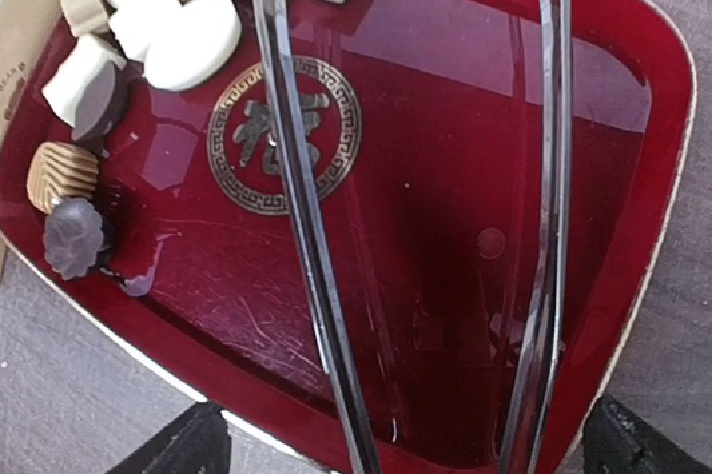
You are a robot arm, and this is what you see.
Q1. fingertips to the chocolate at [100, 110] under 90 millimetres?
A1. No.

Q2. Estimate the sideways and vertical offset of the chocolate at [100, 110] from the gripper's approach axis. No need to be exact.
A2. The alignment correction needed for the chocolate at [100, 110] in the end effector's frame is 113 millimetres left and 56 millimetres up.

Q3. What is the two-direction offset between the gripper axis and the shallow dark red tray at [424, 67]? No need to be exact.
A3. The gripper should go 7 millimetres right and 65 millimetres up.

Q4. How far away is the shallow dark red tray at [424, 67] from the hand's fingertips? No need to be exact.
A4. That's about 107 millimetres.

